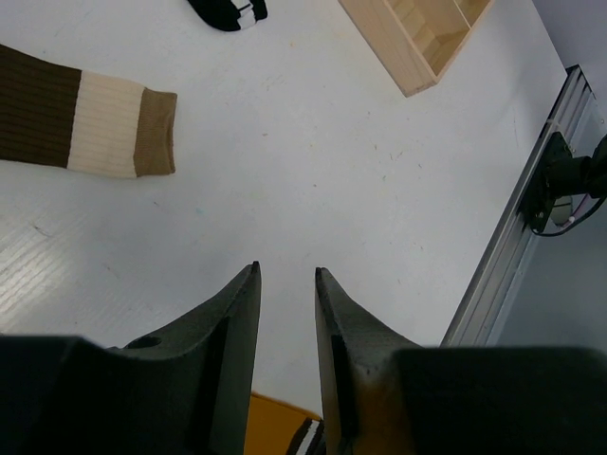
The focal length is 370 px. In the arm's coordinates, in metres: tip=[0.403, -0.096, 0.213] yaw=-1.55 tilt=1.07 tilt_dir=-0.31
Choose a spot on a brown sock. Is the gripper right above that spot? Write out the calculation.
Brown sock: at (72, 118)
Spot straight below the gripper: (179, 267)
Offset right in the picture ≈ -0.087 m
Offset up in the picture ≈ 0.112 m
Picture right, in the arm's axes = (cos(yaw), sin(yaw)) = (cos(-1.55), sin(-1.55)) = (0.021, -1.000)
Picture up, in the arm's axes = (-sin(yaw), cos(yaw)) = (1.000, 0.021)
Move = offset right × picture right + offset up × picture up = -0.087 × (0.021, -1.000) + 0.112 × (1.000, 0.021) = (0.110, 0.089) m
New position = tip + move = (0.403, -0.096) + (0.110, 0.089) = (0.513, -0.007) m
Distance to move = √(0.110² + 0.089²) = 0.141 m
Lined up (within 0.02 m)? 0.141 ≥ 0.02, so no
